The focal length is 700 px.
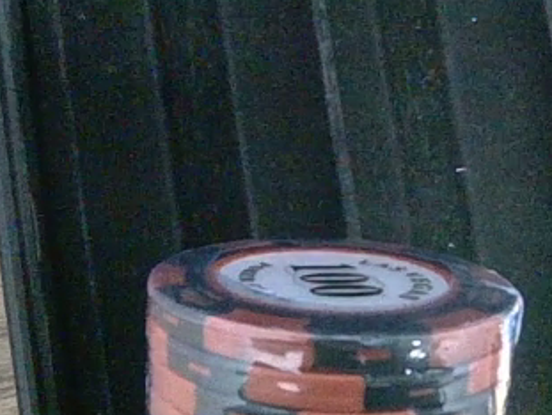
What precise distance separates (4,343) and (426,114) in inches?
3.56

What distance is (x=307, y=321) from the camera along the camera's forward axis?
0.219 ft

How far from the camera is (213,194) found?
12.8cm

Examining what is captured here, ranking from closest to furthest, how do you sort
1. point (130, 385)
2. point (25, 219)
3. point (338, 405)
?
point (338, 405), point (25, 219), point (130, 385)

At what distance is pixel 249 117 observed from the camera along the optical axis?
130mm

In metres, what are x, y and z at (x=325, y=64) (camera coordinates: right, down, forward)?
(0.009, -0.027, 0.130)

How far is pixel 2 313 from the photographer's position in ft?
0.433

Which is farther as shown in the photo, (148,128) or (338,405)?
(148,128)

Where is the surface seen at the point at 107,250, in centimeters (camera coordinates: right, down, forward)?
(-3.0, 0.8, 12.5)

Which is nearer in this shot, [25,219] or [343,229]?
[25,219]

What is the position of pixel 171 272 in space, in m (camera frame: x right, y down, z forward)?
(-0.012, 0.007, 0.081)

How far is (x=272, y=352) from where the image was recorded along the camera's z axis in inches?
2.53

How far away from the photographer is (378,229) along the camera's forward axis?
0.129m

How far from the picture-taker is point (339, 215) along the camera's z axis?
129 millimetres

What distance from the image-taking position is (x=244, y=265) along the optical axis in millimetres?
85

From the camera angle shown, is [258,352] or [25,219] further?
[25,219]

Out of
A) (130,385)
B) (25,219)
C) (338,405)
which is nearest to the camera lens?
(338,405)

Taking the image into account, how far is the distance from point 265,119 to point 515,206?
49mm

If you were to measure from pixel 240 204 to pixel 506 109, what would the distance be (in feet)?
0.175

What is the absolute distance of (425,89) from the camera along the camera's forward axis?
13.4 cm

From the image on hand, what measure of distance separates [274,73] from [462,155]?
0.128 feet

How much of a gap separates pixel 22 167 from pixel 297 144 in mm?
48
